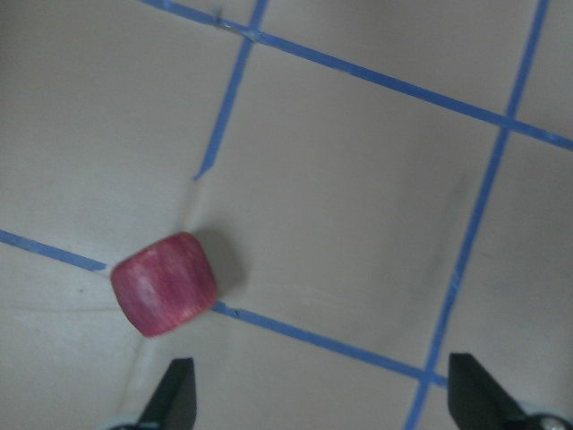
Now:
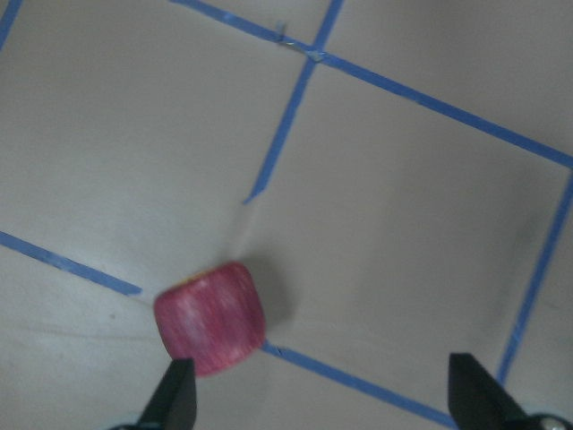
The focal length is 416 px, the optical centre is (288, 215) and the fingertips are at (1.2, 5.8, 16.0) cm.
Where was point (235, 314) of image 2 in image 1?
[181, 279]
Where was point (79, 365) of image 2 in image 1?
[54, 337]
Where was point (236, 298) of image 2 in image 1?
[183, 265]
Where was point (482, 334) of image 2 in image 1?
[423, 286]
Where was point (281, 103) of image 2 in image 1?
[223, 83]
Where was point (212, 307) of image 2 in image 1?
[159, 273]
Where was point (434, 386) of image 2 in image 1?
[382, 335]
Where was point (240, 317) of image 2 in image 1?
[187, 281]
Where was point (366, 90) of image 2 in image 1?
[302, 66]
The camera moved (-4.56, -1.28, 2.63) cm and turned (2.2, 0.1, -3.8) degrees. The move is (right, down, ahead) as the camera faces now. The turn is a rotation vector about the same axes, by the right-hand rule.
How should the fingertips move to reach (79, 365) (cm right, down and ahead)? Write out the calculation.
In image 1: (54, 337)
Lens distortion: small
Corrected for the turn = (54, 337) rotated by (-2.2, -0.1, 3.8) degrees = (42, 339)
Parallax in x = 42 - 79 = -37 px
Pixels from centre = 42 - 288 = -246 px
Depth = (focal length × move right - pixels from centre × move ahead) / parallax = (416 × (-4.56) - (-246) × 2.63) / (-37) = (-1896.96 - (-646.98)) / (-37) = -1249.98 / (-37) = 33.8 cm
Right of the camera = (x - centre x) × depth / focal length = (79 - 288) × 33.8 / 416 = -17.0 cm
Down from the camera = (y - centre y) × depth / focal length = (365 - 215) × 33.8 / 416 = 12.2 cm
Offset = (right, down, depth) - fingertips = (-17.0, 12.2, 33.8) - (1.2, 5.8, 16.0) = (-18.2, 6.4, 17.8) cm
Is that point where the fingertips would close? no
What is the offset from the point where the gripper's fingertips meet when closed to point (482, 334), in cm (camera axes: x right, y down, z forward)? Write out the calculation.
In image 1: (423, 286)
Lens distortion: small
Corrected for the turn = (423, 286) rotated by (-2.2, -0.1, 3.8) degrees = (418, 311)
Parallax in x = 418 - 482 = -64 px
Pixels from centre = 418 - 288 = 130 px
Depth = (focal length × move right - pixels from centre × move ahead) / parallax = (416 × (-4.56) - 130 × 2.63) / (-64) = (-1896.96 - 341.9) / (-64) = -2238.86 / (-64) = 35.0 cm
Right of the camera = (x - centre x) × depth / focal length = (482 - 288) × 35.0 / 416 = 16.3 cm
Down from the camera = (y - centre y) × depth / focal length = (334 - 215) × 35.0 / 416 = 10.0 cm
Offset = (right, down, depth) - fingertips = (16.3, 10.0, 35.0) - (1.2, 5.8, 16.0) = (15.1, 4.2, 19.0) cm
Is that point where the fingertips would close? no
